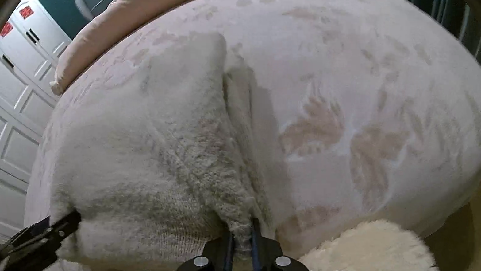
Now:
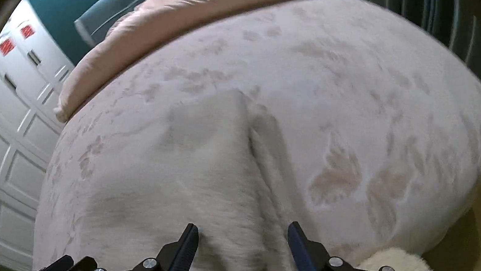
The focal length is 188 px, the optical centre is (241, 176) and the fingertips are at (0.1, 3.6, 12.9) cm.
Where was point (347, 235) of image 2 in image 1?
[324, 195]
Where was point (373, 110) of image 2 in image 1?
[364, 67]
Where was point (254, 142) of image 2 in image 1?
[227, 86]
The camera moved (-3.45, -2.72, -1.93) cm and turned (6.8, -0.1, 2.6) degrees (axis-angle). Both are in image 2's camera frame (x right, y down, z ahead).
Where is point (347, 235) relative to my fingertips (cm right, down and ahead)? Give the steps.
Same point in image 1: (324, 195)
Lens distortion: too large to triangulate
Depth ≈ 14.3 cm
Right of the camera ≈ 9.5 cm
Down from the camera ≈ 5.3 cm
Offset = (right, down, depth) - fingertips = (9.5, 5.3, 14.3) - (0.1, 3.6, 12.9) = (9.4, 1.7, 1.4) cm
Between the fingers? no
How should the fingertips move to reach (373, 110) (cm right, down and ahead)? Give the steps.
Same point in image 1: (364, 67)
Lens distortion: too large to triangulate
Depth ≈ 19.0 cm
Right of the camera ≈ 17.3 cm
Down from the camera ≈ -8.6 cm
Offset = (right, down, depth) - fingertips = (17.3, -8.6, 19.0) - (0.1, 3.6, 12.9) = (17.2, -12.2, 6.1) cm
Between the fingers? no
